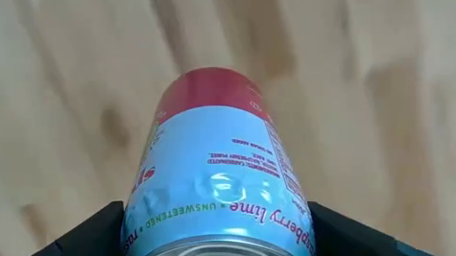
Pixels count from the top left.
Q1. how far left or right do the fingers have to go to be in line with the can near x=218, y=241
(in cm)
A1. My estimate is 0.4 centimetres to the left.

